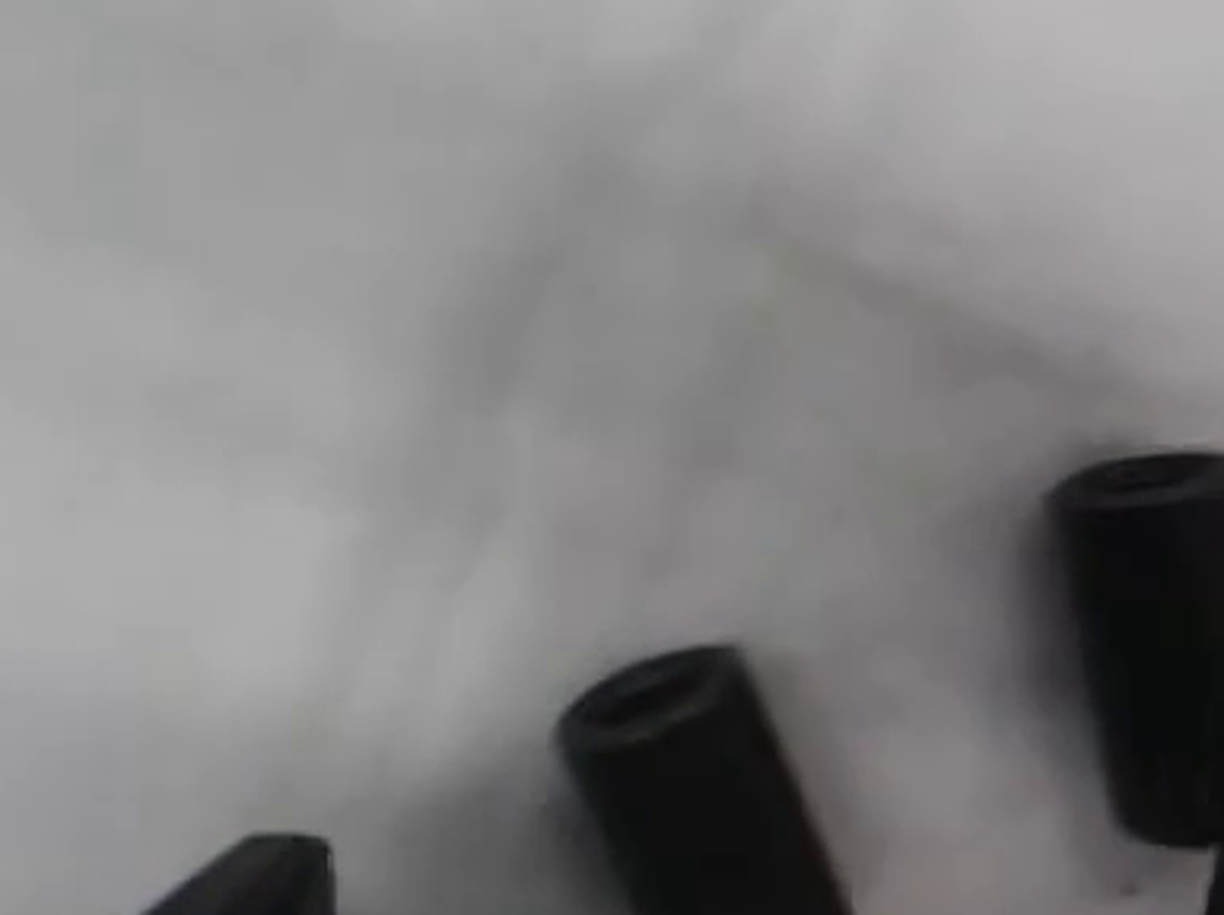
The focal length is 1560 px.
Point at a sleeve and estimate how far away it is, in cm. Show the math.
Pixel: (713, 856)
Edges: (626, 905), (816, 823)
Apparent size = sqrt((816 - 626)^2 + (905 - 823)^2) = 207 px
Real size ≈ 1.8 cm
Depth = focal length * real size / apparent size = 1560 * 1.8 / 207 = 13.6 cm
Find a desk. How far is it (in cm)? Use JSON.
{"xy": [214, 220], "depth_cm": 12.7}
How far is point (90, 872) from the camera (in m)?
0.133
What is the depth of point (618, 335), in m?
0.137
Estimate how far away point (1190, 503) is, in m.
0.137
